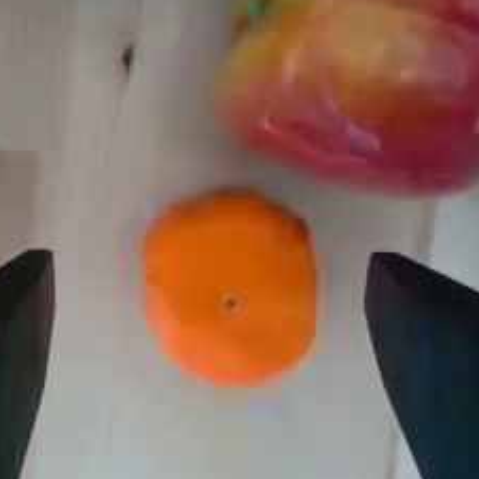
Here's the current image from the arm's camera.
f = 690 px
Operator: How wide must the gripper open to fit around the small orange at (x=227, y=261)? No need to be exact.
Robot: Approximately 36 mm.
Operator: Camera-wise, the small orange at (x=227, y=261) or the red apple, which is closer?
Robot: The red apple, it seems.
